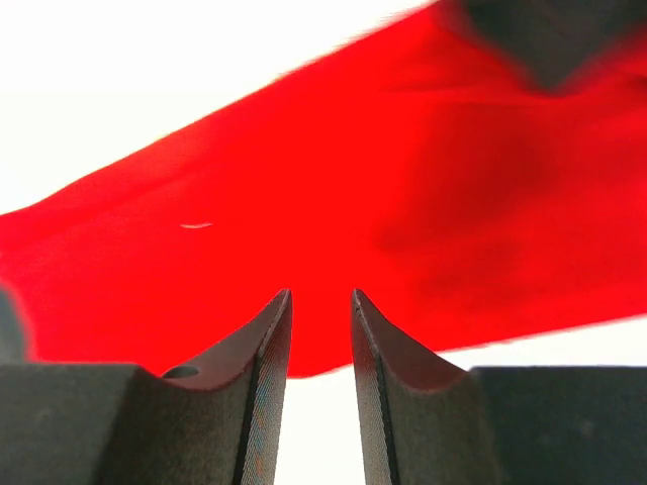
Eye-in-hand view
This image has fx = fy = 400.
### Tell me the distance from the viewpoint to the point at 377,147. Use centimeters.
Close to 19.6 cm.

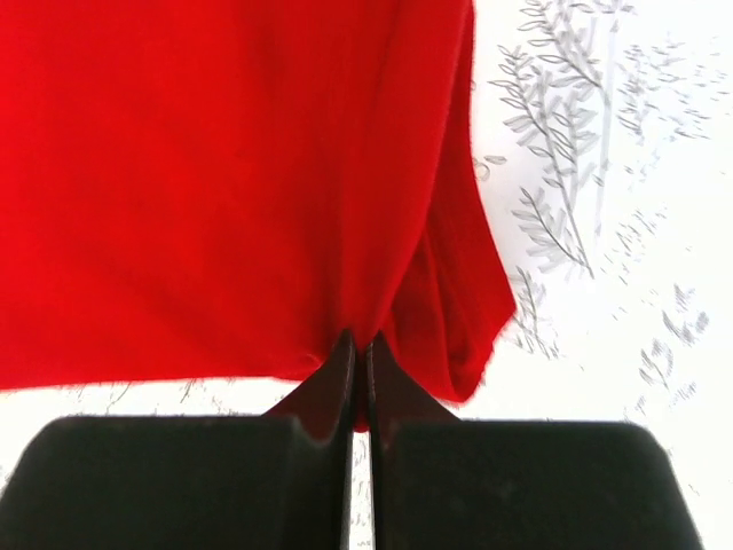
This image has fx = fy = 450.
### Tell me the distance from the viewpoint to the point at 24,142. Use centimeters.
Close to 14.2 cm.

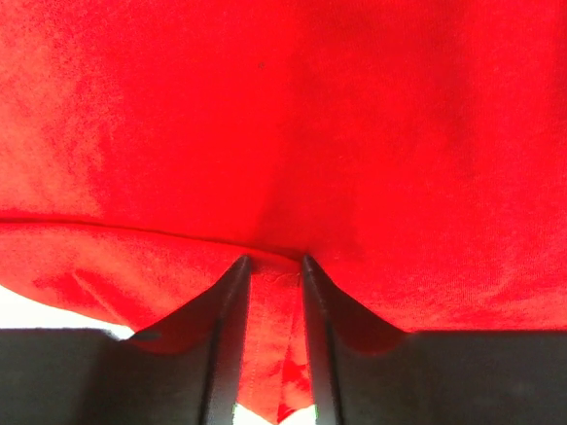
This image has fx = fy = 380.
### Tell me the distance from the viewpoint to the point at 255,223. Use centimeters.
Close to 13.6 cm.

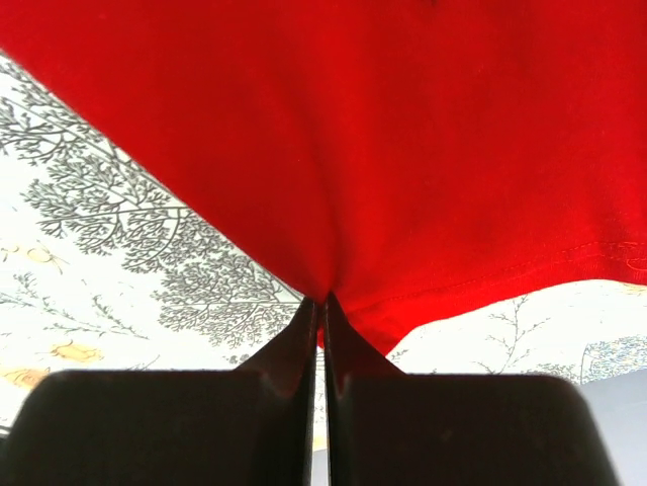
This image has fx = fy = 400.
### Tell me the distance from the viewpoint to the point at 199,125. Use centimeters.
Close to 10.1 cm.

